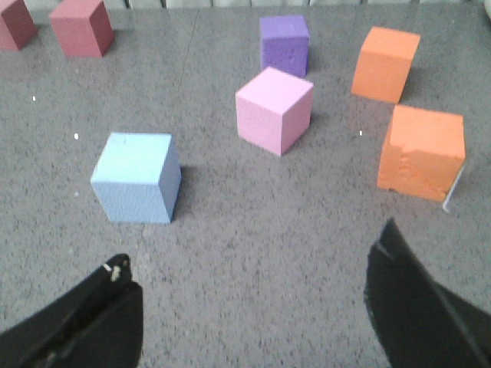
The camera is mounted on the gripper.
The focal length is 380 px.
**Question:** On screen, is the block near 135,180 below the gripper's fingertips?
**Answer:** No.

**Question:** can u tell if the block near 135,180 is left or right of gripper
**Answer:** Left, judging by the image.

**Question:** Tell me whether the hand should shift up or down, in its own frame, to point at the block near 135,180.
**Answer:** Go down.

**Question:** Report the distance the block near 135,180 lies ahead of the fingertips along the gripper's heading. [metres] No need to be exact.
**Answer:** 0.20 metres.

